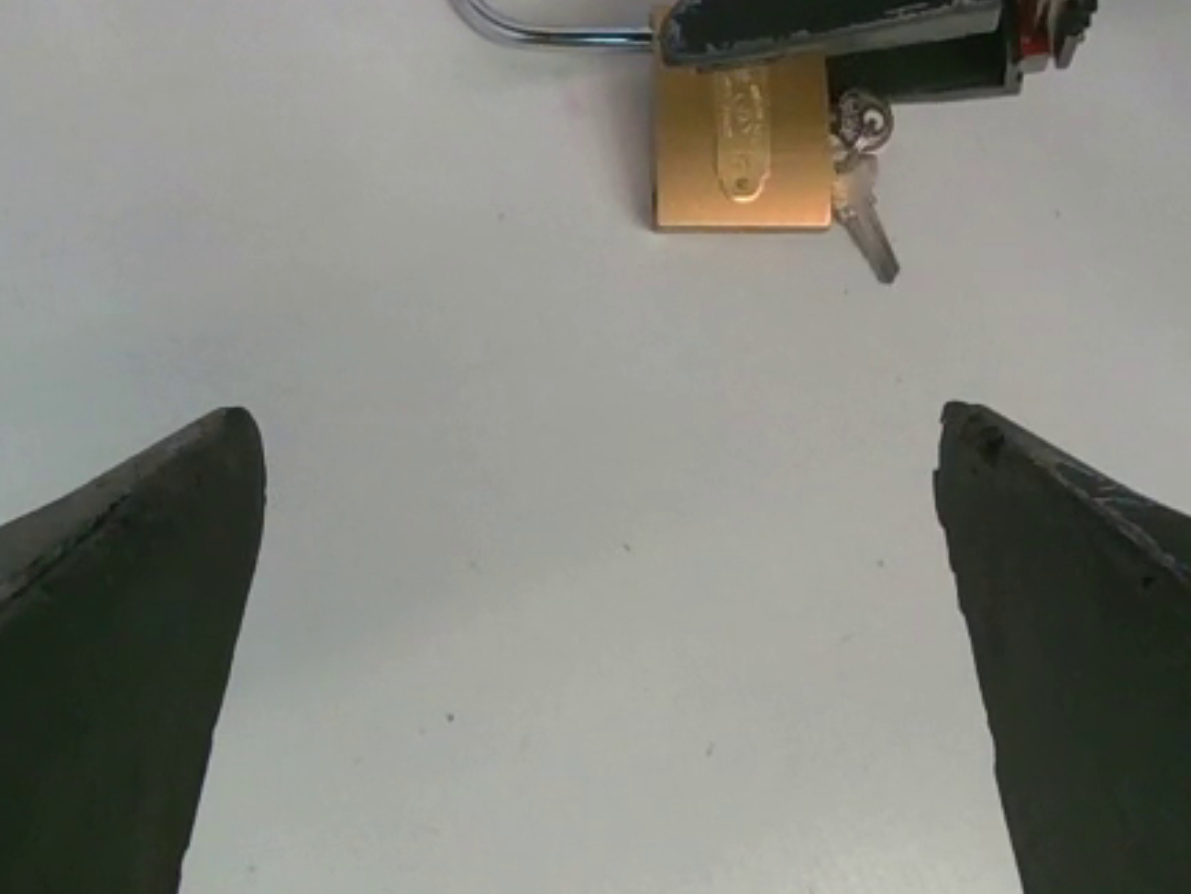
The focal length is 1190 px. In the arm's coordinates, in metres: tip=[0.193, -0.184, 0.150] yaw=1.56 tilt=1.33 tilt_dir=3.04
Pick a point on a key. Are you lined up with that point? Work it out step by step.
Key: at (859, 166)
Spot straight below the gripper: (400, 620)
Error right in the picture ≈ 0.130 m
Error up in the picture ≈ 0.142 m
Picture right, in the arm's axes = (cos(yaw), sin(yaw)) = (cos(1.56), sin(1.56)) = (0.011, 1.000)
Picture up, in the arm's axes = (-sin(yaw), cos(yaw)) = (-1.000, 0.011)
Move = error right · picture right + error up · picture up = 0.130 · (0.011, 1.000) + 0.142 · (-1.000, 0.011) = (-0.141, 0.132) m
Target = tip + move = (0.193, -0.184) + (-0.141, 0.132) = (0.052, -0.052) m
Length of the move = √((-0.141)² + 0.132²) = 0.193 m
Lined up (within 0.02 m)? 0.193 ≥ 0.02, so no
